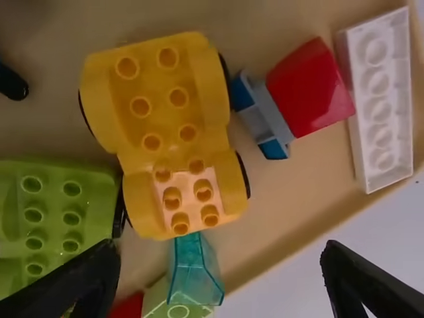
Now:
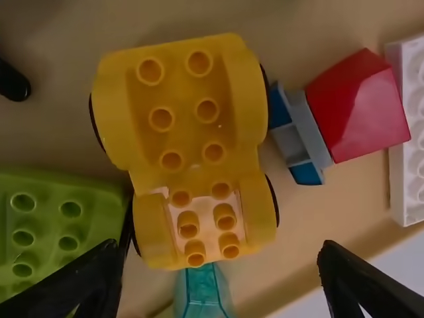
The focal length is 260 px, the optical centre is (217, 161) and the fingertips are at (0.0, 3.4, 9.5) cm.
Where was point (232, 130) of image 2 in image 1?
[201, 114]
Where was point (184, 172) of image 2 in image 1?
[164, 152]
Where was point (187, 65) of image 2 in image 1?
[158, 60]
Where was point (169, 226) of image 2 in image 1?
[155, 200]
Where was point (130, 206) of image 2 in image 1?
[121, 184]
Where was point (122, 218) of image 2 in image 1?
[116, 195]
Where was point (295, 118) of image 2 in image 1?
[257, 101]
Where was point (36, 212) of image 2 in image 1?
[42, 192]
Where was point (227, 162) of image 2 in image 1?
[200, 142]
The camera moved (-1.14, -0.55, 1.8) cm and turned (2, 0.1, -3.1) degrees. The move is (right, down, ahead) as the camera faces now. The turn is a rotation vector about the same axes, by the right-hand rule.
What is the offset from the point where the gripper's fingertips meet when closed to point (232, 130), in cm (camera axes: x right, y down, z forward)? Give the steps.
Match in image 1: (201, 114)
Lens distortion: small
With the camera's turn undone = (201, 114) rotated by (-2, -0.1, 3.1) degrees = (203, 123)
Shift in x = 203 - 232 = -29 px
Pixels from centre = 203 - 217 = -14 px
Depth = (focal length × move right - pixels from centre × move ahead) / shift = (260 × (-1.14) - (-14) × 1.8) / (-29) = (-296.4 - (-25.2)) / (-29) = -271.2 / (-29) = 9.4 cm
Right of the camera = (x - centre x) × depth / focal length = (232 - 217) × 9.4 / 260 = 0.5 cm
Down from the camera = (y - centre y) × depth / focal length = (130 - 161) × 9.4 / 260 = -1.1 cm
Offset = (right, down, depth) - fingertips = (0.5, -1.1, 9.4) - (0.0, 3.4, 9.5) = (0.5, -4.5, -0.1) cm
Would closing now pinch that exact spot? no
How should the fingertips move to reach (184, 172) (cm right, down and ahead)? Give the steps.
Match in image 1: (164, 152)
Lens distortion: small
With the camera's turn undone = (164, 152) rotated by (-2, -0.1, 3.1) degrees = (164, 158)
Shift in x = 164 - 184 = -20 px
Pixels from centre = 164 - 217 = -53 px
Depth = (focal length × move right - pixels from centre × move ahead) / shift = (260 × (-1.14) - (-53) × 1.8) / (-20) = (-296.4 - (-95.4)) / (-20) = -201 / (-20) = 10.1 cm
Right of the camera = (x - centre x) × depth / focal length = (184 - 217) × 10.1 / 260 = -1.3 cm
Down from the camera = (y - centre y) × depth / focal length = (172 - 161) × 10.1 / 260 = 0.4 cm
Offset = (right, down, depth) - fingertips = (-1.3, 0.4, 10.1) - (0.0, 3.4, 9.5) = (-1.3, -3.0, 0.6) cm
Would closing now pinch that exact spot? no
